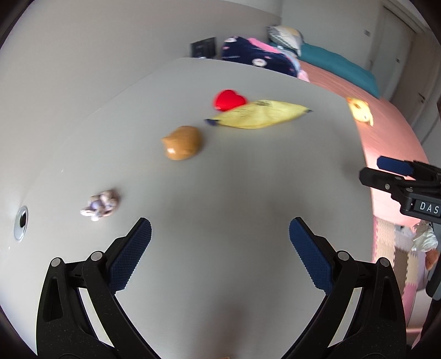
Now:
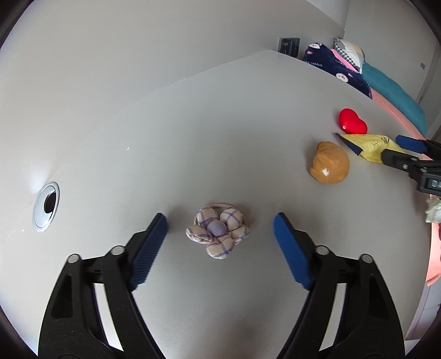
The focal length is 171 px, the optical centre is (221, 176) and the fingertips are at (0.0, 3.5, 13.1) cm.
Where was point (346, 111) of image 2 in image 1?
[222, 92]
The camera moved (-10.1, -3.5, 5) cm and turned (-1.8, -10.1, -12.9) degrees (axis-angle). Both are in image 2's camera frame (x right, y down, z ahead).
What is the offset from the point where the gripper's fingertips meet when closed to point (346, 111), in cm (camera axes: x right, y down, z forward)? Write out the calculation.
In image 1: (222, 92)
Lens distortion: too large to triangulate
Depth by eye ≈ 17.2 cm
Right of the camera ≈ 17.0 cm
Down from the camera ≈ -8.8 cm
From the fingertips = (right, down, depth) - fingertips = (17.0, -8.8, 17.2) - (0.0, 3.5, 13.1) = (17.0, -12.3, 4.1) cm
Between the fingers? no
